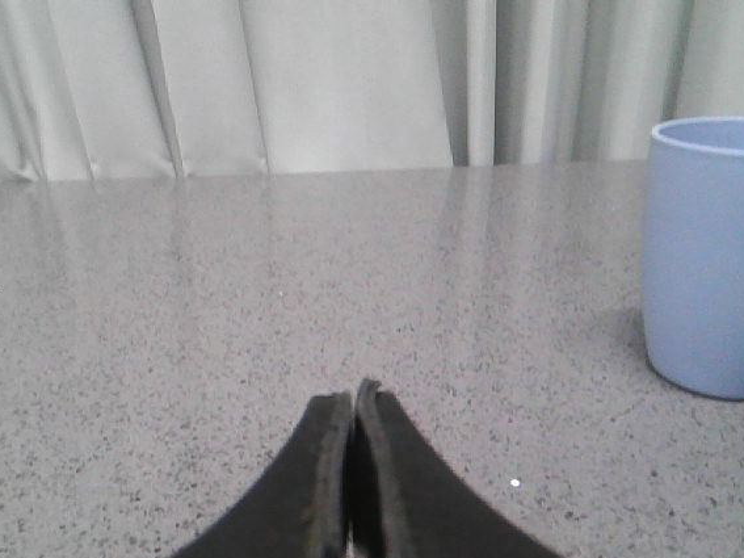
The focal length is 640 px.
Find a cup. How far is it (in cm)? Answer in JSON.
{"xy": [707, 215], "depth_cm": 23.9}
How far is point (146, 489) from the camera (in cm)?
23.3
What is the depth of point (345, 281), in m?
0.401
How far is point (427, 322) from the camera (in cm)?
34.7
